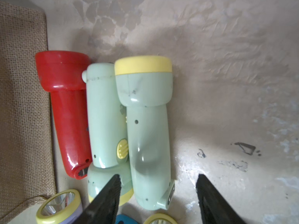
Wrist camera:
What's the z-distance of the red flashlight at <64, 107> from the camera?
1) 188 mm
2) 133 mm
2
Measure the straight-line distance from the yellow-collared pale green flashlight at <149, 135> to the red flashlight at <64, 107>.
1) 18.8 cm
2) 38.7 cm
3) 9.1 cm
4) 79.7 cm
3
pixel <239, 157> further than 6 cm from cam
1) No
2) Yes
2
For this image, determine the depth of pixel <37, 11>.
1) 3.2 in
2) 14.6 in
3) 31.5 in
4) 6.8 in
4
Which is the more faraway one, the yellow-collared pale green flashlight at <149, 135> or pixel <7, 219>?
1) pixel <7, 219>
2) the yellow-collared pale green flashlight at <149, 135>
1
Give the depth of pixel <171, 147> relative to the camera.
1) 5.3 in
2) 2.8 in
1
